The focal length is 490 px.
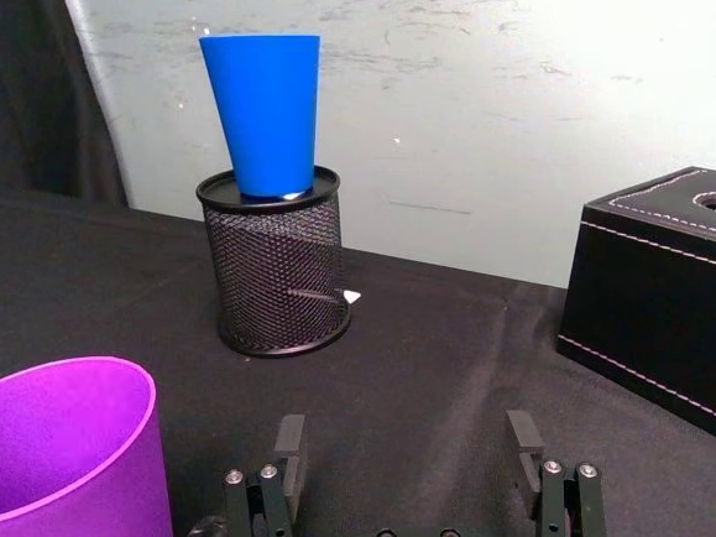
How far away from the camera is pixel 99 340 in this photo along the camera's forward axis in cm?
32.2

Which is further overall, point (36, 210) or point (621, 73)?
point (36, 210)

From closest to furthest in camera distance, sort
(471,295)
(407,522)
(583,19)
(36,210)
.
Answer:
(407,522), (471,295), (583,19), (36,210)

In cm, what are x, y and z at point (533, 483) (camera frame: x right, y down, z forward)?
(5.0, 6.1, 13.7)

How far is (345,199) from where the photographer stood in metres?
0.757

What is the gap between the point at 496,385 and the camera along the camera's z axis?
269 mm

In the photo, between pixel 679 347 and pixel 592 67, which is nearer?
pixel 679 347

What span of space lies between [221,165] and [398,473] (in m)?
0.739

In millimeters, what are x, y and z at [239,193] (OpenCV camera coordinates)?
(-69, -44, 286)

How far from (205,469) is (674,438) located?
0.223 metres

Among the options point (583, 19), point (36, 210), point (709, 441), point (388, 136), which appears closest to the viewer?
point (709, 441)

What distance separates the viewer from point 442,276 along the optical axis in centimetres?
39.1

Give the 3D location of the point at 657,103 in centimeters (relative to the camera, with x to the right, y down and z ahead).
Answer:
(31.8, -17.5, 50.5)

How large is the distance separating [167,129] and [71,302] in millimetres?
598

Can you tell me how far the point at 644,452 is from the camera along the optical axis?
0.223 m

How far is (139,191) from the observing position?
993 mm

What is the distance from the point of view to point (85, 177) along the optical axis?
0.927 meters

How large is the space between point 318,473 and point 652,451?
0.156m

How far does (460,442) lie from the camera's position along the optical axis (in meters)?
0.232

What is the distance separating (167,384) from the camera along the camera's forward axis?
0.280 m

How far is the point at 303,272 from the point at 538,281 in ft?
1.527

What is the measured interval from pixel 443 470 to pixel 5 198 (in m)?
0.647

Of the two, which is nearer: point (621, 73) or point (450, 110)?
point (621, 73)
